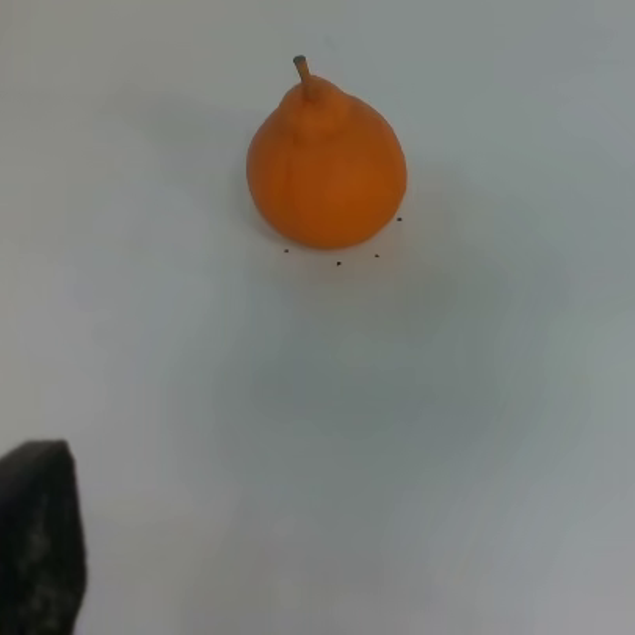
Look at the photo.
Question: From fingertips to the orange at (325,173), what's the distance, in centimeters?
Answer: The orange at (325,173) is 35.2 cm away.

